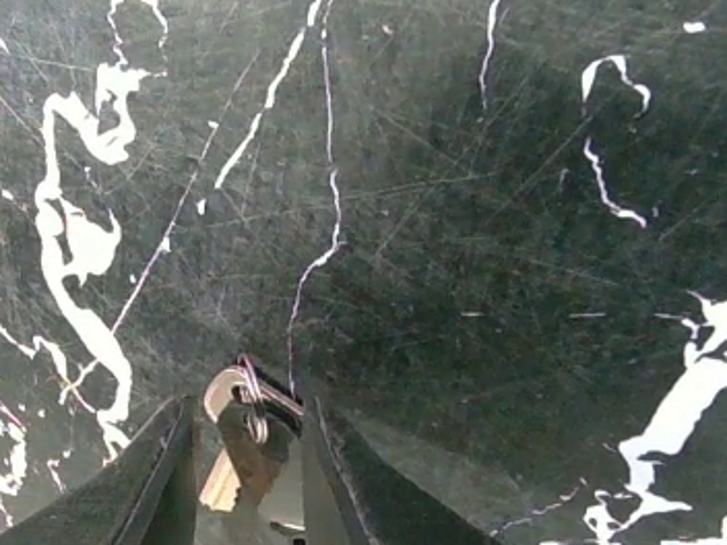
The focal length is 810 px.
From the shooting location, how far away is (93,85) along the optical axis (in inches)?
5.62

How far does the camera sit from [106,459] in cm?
21.0

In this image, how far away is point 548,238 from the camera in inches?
4.67

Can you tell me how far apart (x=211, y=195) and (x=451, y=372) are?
52 mm

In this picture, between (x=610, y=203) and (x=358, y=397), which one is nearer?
(x=610, y=203)

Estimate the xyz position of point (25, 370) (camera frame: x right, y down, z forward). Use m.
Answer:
(-0.090, 0.026, 0.206)

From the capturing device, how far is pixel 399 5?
111 mm

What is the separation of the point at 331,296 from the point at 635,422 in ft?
0.172

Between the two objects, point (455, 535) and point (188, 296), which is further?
point (188, 296)

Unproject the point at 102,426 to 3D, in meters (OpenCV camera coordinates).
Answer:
(-0.068, 0.040, 0.202)

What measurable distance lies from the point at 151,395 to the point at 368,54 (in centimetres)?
10.3

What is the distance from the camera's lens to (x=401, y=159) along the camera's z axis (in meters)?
0.123

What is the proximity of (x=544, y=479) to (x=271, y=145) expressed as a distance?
0.073 metres

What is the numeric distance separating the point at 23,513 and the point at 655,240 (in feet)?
0.739

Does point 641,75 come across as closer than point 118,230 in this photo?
Yes

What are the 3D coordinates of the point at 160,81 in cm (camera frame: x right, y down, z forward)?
(-3.4, -3.2, 13.5)

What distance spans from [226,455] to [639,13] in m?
0.124

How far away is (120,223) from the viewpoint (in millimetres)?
158

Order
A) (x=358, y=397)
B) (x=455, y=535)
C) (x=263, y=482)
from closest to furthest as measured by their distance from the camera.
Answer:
(x=455, y=535) → (x=358, y=397) → (x=263, y=482)

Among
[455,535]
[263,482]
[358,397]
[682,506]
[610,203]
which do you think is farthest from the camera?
[263,482]

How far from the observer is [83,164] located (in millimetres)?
154

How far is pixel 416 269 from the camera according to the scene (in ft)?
0.432

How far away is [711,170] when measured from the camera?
0.104 metres
